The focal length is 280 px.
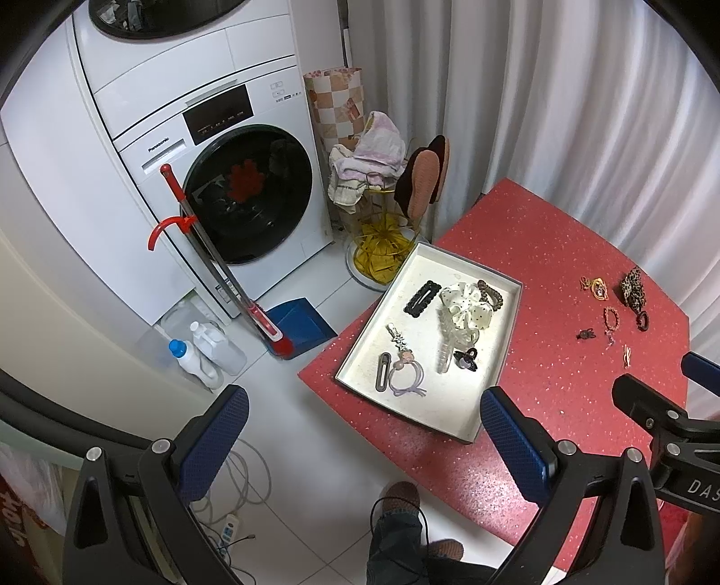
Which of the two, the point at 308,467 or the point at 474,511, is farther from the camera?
the point at 308,467

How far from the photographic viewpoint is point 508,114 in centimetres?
57.6

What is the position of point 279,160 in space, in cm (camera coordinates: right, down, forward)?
(-27.4, -48.6, 79.7)

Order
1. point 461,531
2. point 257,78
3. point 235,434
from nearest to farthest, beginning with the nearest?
point 235,434 → point 257,78 → point 461,531

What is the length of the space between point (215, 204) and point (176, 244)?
186 millimetres

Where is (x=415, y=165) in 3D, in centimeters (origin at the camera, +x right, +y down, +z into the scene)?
(14.1, -38.8, 68.1)

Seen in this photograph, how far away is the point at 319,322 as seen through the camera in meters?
1.10

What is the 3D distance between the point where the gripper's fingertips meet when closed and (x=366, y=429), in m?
0.27

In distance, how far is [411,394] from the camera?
0.39 m

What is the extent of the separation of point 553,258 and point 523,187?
284mm

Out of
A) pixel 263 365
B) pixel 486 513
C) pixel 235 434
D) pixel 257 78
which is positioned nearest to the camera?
pixel 235 434

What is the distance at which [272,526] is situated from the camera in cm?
70.2

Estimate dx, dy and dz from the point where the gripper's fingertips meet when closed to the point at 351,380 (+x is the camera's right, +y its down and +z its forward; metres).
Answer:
(-0.017, 0.071, 0.272)

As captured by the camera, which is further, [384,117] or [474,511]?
[384,117]

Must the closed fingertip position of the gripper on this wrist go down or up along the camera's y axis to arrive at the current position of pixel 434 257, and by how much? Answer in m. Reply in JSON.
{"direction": "up", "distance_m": 0.131}

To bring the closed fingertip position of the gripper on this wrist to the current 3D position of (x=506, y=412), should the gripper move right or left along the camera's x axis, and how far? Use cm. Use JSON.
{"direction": "right", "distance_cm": 5.0}

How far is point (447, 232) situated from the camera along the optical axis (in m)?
0.56

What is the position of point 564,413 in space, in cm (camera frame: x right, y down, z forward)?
(32.6, 17.0, 34.2)

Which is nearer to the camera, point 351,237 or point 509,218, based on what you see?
point 509,218

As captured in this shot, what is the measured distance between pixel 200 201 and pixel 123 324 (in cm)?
42.6

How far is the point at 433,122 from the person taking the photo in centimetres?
77.9

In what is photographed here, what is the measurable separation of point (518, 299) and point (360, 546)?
34.46 inches

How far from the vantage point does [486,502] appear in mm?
291

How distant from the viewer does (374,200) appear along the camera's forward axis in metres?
1.26

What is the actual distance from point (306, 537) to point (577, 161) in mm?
1441

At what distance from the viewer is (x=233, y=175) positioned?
2.306 feet

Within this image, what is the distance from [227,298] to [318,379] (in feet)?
2.63
